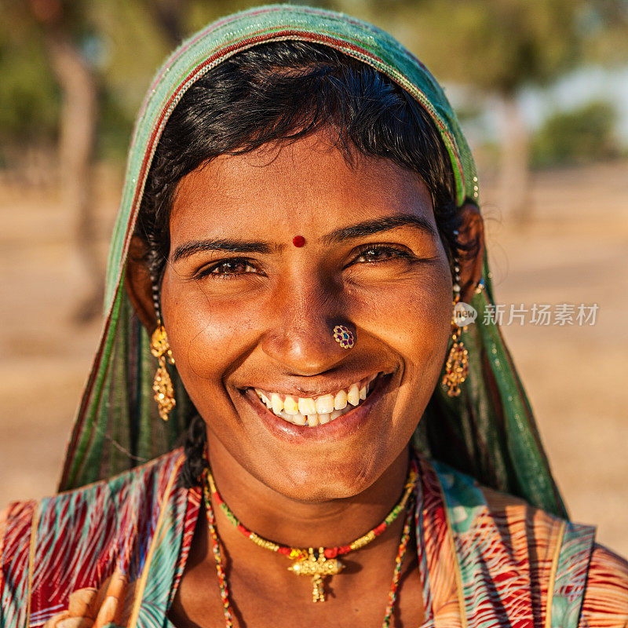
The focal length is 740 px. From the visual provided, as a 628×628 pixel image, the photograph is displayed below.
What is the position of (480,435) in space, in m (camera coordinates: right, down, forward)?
(0.48, 0.35, 2.12)

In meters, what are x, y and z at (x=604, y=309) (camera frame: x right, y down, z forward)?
(4.00, -0.06, 10.12)

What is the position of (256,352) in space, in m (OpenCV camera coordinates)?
(-0.12, 0.08, 1.51)

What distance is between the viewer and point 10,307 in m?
11.6

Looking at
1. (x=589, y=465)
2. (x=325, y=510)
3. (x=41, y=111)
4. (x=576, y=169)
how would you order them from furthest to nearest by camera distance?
(x=576, y=169)
(x=41, y=111)
(x=589, y=465)
(x=325, y=510)

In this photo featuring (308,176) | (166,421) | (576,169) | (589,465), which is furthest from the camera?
(576,169)

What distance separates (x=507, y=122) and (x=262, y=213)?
2101 centimetres

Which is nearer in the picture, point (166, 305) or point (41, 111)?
point (166, 305)

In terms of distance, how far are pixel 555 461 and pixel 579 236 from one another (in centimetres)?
1402

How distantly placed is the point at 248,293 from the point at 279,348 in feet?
0.47

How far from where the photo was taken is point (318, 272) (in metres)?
1.47

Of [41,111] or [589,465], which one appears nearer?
[589,465]

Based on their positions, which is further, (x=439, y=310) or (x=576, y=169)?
(x=576, y=169)

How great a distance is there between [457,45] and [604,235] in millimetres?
6297

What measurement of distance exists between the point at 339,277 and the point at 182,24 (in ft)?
30.4

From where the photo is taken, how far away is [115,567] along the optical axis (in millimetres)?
1703

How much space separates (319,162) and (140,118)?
57 centimetres

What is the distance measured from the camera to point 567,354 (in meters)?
8.09

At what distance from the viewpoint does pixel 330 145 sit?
59.2 inches

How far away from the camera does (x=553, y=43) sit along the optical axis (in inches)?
683

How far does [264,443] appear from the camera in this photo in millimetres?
1576

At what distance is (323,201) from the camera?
1466mm

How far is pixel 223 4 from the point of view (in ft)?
34.5
